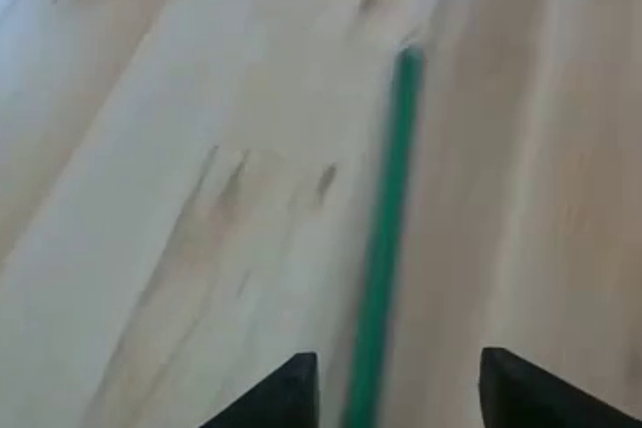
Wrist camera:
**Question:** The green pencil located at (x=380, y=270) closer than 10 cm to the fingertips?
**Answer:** yes

